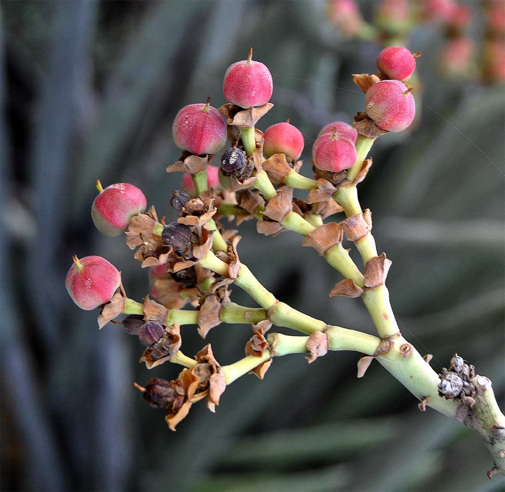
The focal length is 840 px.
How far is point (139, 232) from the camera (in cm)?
15.9
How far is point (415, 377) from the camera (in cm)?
15.2
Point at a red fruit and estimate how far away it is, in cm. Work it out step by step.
Pixel: (248, 83)
Endpoints: (249, 48), (249, 107)
Span in the image = 107 − 48 = 59 px
Physical span ≈ 1.1 cm
Distance = focal length × physical span ÷ span in the image = 840 × 1.1 ÷ 59 = 15.7 cm
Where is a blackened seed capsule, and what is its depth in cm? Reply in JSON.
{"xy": [159, 393], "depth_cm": 15.4}
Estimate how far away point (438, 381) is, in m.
0.151
